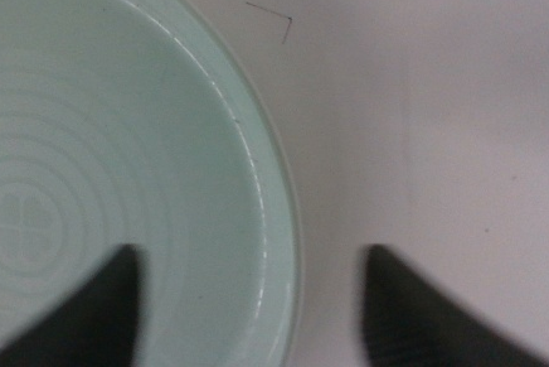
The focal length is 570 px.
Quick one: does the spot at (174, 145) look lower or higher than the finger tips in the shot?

higher

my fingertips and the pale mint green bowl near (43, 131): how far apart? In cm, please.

approximately 9.3 centimetres

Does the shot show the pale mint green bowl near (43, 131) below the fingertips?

no

